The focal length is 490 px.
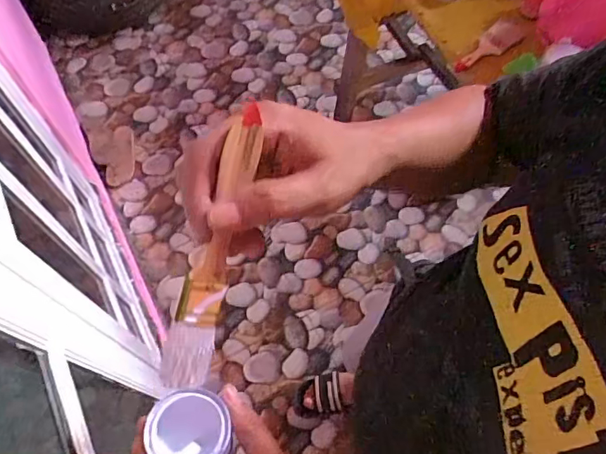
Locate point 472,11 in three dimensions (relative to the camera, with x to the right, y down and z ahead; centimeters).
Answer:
(38.8, -49.5, 113.1)

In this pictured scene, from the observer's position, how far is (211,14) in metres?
2.111

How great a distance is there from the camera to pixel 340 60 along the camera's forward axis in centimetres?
201.9

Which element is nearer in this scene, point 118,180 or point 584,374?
point 584,374

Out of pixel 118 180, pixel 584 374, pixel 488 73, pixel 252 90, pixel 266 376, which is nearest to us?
pixel 584 374

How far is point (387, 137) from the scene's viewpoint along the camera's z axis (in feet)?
1.075

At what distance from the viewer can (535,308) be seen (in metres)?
0.292

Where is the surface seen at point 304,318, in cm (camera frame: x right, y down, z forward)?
(0.6, 28.4, 152.7)

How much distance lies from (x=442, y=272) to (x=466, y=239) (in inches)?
40.66

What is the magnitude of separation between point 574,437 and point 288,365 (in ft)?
4.159

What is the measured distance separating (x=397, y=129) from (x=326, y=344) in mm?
1207

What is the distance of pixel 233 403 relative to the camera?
0.361 m

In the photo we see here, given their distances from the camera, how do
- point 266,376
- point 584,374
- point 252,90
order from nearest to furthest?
point 584,374, point 266,376, point 252,90

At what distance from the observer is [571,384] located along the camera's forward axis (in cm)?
26.5

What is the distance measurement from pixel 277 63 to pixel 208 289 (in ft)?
6.149

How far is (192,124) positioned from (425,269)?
1433mm

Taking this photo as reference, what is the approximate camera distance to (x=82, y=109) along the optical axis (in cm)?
186.2

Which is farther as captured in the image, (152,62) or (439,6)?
(152,62)

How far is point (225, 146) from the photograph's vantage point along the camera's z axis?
247 millimetres

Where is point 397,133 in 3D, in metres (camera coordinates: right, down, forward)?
(0.065, -0.065, 0.342)

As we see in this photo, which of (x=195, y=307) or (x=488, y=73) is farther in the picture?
(x=488, y=73)

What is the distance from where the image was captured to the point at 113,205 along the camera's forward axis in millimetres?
1648

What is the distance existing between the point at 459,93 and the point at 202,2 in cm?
200.6
